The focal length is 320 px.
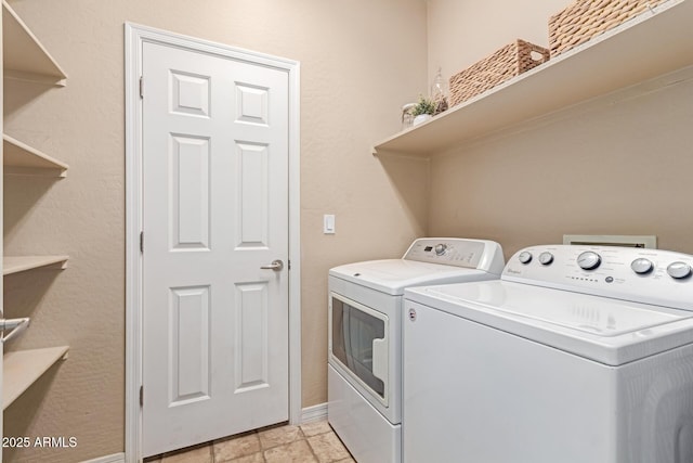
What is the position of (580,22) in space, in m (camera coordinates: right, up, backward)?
(0.77, 0.69, -1.06)

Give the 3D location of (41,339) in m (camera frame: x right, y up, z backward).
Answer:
(-1.33, -0.47, -1.40)

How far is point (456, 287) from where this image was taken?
3.94 ft

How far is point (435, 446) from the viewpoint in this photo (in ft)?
3.46

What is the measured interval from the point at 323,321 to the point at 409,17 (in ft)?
6.98

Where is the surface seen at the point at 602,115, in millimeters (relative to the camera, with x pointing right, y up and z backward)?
(1061, 480, -1333)

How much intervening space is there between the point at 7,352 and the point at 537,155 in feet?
8.34

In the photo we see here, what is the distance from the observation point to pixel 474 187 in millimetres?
1936

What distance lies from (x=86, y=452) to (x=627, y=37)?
261 cm

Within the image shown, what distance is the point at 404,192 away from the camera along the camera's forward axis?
7.26 feet

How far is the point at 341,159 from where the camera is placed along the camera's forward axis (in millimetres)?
2008

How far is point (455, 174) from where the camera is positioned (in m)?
2.07

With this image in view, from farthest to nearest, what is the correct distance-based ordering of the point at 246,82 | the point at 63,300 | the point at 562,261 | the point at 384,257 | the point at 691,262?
the point at 384,257 > the point at 246,82 > the point at 63,300 > the point at 562,261 > the point at 691,262

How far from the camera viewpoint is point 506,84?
125cm

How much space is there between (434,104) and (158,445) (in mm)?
2297

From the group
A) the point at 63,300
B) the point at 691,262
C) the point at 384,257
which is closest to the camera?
the point at 691,262

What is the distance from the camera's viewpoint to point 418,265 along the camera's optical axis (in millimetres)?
1790

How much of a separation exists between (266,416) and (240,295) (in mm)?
708

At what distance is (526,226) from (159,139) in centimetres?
189

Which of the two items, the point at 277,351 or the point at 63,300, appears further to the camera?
the point at 277,351

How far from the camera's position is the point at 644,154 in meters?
1.21

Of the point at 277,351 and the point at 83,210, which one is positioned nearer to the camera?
the point at 83,210

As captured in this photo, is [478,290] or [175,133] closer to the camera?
[478,290]
